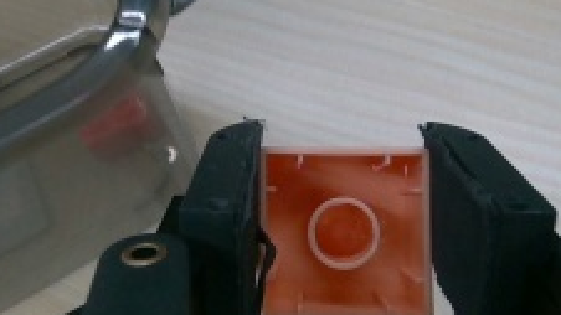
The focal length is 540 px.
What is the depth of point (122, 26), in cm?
13.6
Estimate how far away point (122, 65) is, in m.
0.133
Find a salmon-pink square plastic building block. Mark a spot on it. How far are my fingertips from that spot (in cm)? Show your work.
Where the fingertips would meet: at (339, 160), depth ≈ 11.2 cm
Salmon-pink square plastic building block: at (343, 197), depth ≈ 9.2 cm
Forward = object depth - fingertip depth = 9.2 - 11.2 = -2.0 cm
Right of the fingertips ≈ -0.1 cm
Down from the fingertips ≈ 0.5 cm
Distance = sqrt(forward^2 + right^2 + down^2) = sqrt((-2.0)^2 + (-0.1)^2 + 0.5^2) = 2.1 cm
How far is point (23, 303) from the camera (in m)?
0.238
